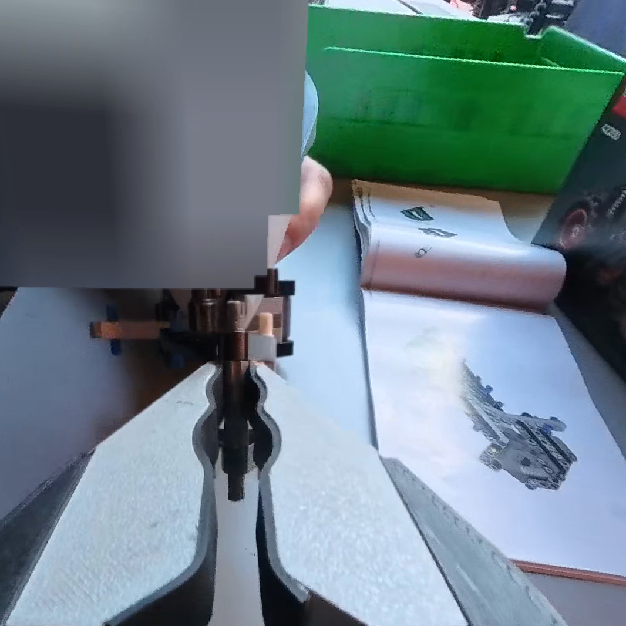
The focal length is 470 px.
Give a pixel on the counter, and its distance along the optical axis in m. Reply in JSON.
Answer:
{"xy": [40, 427], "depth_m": 0.203}

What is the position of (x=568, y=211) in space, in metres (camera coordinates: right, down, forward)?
(0.166, -0.059, 0.376)

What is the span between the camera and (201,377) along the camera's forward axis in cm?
12.0

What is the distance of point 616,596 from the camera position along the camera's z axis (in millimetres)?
193

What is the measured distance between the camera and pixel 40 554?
0.062 m

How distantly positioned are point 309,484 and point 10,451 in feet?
0.577

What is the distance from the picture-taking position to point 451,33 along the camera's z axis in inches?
25.12

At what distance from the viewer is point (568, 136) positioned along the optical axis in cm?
50.8

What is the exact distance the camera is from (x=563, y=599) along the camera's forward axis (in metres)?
0.187

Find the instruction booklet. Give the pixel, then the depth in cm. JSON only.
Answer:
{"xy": [498, 427], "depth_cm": 25.9}

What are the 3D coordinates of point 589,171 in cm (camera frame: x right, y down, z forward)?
(17.0, -8.2, 36.4)

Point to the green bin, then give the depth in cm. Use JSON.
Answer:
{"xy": [455, 104], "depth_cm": 47.8}

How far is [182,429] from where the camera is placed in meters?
0.097

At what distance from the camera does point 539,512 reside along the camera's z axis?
21.8 centimetres
